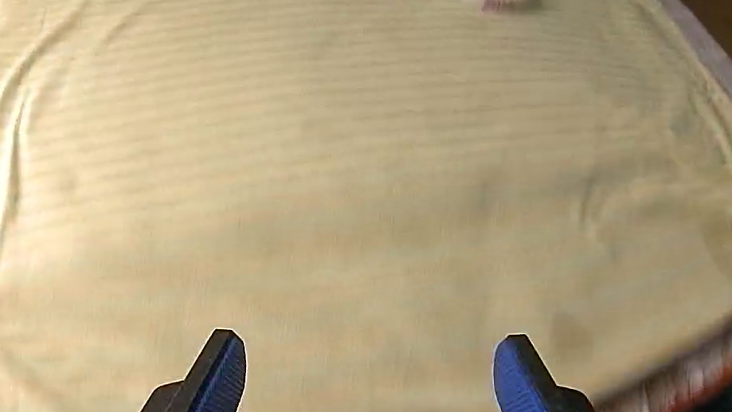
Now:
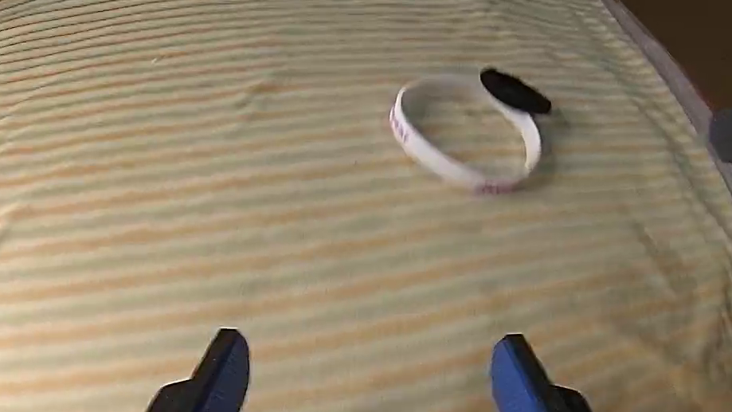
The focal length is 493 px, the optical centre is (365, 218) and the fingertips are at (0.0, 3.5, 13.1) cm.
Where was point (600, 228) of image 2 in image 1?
[579, 37]
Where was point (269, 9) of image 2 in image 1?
out of view
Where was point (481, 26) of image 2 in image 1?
out of view
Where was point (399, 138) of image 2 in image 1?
out of view
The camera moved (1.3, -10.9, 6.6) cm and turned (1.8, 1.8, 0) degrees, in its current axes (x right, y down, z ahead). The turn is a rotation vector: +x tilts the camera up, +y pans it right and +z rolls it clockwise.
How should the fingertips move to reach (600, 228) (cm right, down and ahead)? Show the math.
In image 1: (579, 37)
Lens distortion: too large to triangulate
Depth ≈ 21.3 cm
Right of the camera ≈ 11.0 cm
Down from the camera ≈ 0.5 cm
From the fingertips = (right, down, depth) - fingertips = (11.0, 0.5, 21.3) - (0.0, 3.5, 13.1) = (11.0, -3.0, 8.2) cm
Between the fingers? no
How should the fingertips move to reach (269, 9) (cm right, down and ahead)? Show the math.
In image 1: out of view, so can't triangulate
Depth ≈ 25.8 cm
Right of the camera ≈ -5.5 cm
Down from the camera ≈ -11.8 cm
From the fingertips = (right, down, depth) - fingertips = (-5.5, -11.8, 25.8) - (0.0, 3.5, 13.1) = (-5.5, -15.3, 12.7) cm
Between the fingers? no
